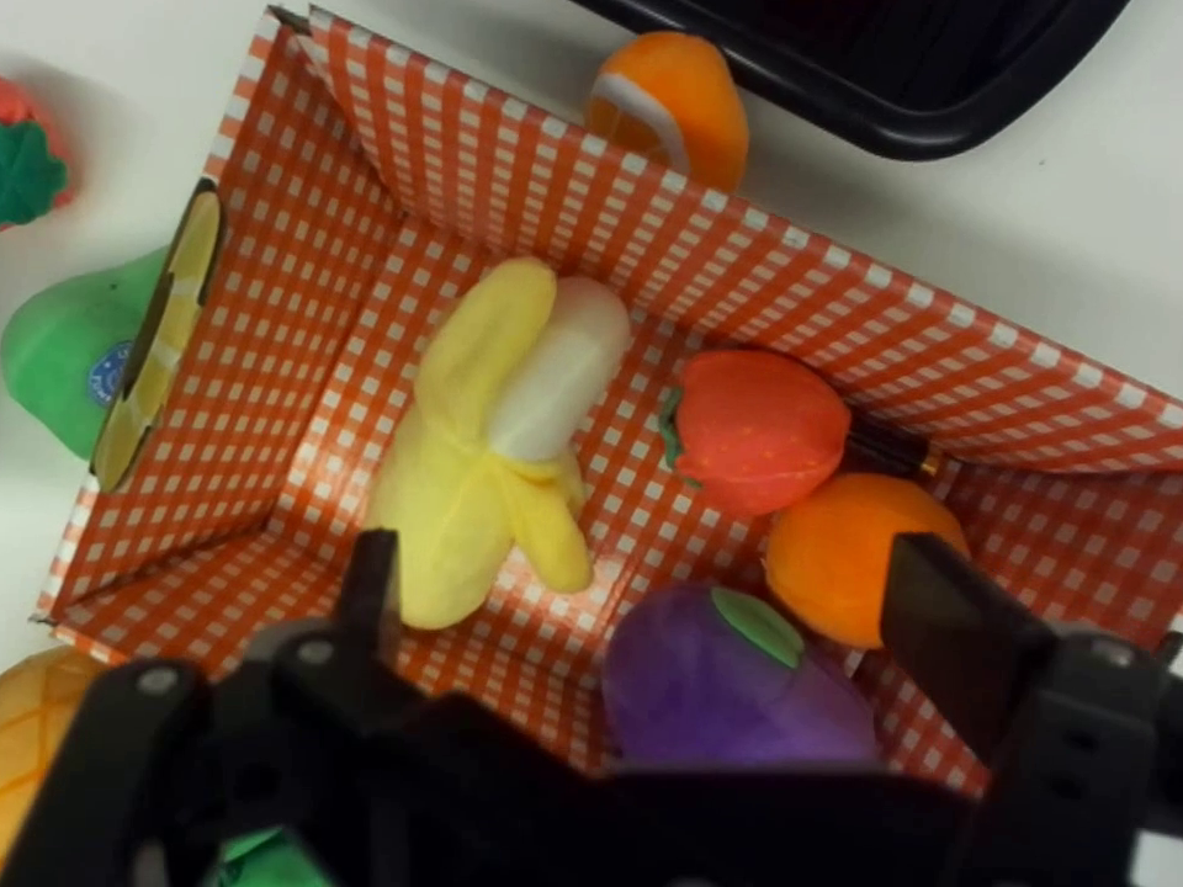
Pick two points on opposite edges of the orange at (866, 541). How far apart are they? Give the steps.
Actual size ≈ 5.2 cm
Edge pixels: (797, 615), (917, 487)
Apparent size = sqrt((917 - 797)^2 + (615 - 487)^2) = 175 px
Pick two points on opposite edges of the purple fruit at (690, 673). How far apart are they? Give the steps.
Actual size ≈ 7.0 cm
Edge pixels: (602, 675), (840, 672)
Apparent size = sqrt((840 - 602)^2 + (675 - 672)^2) = 238 px
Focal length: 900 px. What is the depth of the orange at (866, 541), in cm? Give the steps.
Distance from the camera = focal length * actual size / apparent size = 900 * 5.2 / 175 = 26.7 cm
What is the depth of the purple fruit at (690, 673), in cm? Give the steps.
Distance from the camera = focal length * actual size / apparent size = 900 * 7.0 / 238 = 26.5 cm
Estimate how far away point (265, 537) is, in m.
0.33
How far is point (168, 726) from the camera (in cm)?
10.0
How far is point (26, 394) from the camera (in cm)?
28.7
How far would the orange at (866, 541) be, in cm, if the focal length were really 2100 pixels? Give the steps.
Distance from the camera = focal length * actual size / apparent size = 2100 * 5.2 / 175 = 62.4 cm
